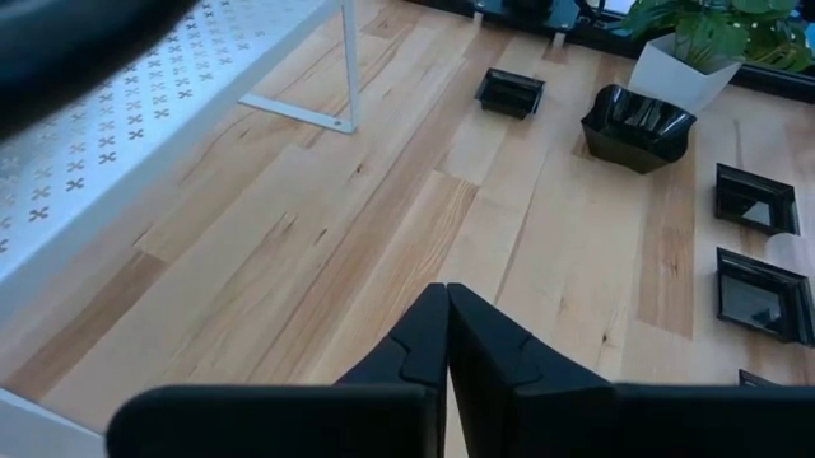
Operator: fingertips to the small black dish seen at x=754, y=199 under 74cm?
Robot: Yes.
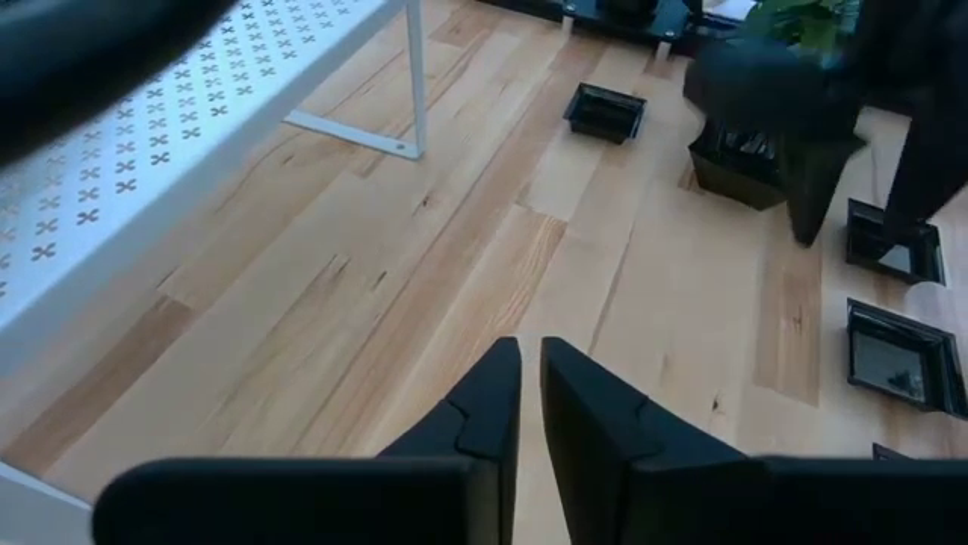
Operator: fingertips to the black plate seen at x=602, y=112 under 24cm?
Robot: No.
